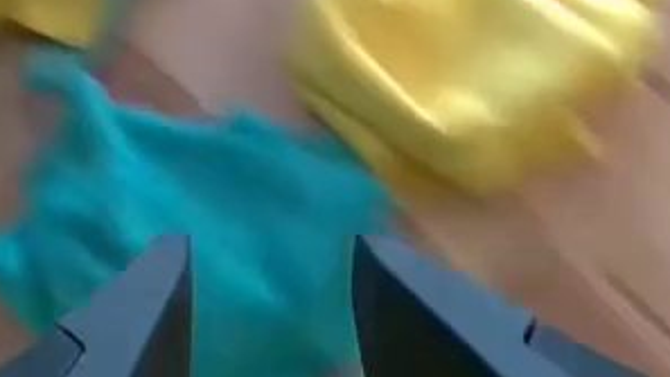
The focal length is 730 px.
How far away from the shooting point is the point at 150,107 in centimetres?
39.9

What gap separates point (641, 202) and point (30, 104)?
0.32 meters

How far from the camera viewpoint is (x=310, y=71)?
1.190ft

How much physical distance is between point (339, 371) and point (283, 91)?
156mm

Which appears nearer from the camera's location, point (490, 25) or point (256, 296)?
point (256, 296)

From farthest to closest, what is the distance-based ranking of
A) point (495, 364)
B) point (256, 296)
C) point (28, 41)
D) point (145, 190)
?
point (28, 41) → point (145, 190) → point (256, 296) → point (495, 364)

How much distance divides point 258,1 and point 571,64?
195 millimetres

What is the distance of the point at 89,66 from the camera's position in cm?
40.8

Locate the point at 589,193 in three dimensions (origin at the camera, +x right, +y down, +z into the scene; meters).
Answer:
(0.113, 0.001, 0.356)

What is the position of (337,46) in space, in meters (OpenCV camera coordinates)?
(0.000, -0.067, 0.346)

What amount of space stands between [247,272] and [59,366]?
231mm

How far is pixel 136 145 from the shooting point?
13.72 inches

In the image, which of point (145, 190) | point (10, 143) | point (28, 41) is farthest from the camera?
point (28, 41)

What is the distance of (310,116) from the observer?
38.9 centimetres

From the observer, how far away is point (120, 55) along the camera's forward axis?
421 mm

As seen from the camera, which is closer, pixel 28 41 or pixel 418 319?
pixel 418 319

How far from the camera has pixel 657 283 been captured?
0.33 metres

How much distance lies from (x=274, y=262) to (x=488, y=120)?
0.11 m

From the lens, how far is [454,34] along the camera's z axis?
0.36 m

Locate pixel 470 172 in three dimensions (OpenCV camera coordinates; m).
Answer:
(0.057, -0.008, 0.333)

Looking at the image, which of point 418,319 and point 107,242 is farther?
point 107,242

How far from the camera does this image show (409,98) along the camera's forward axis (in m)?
0.33

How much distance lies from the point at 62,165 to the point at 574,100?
23.5cm
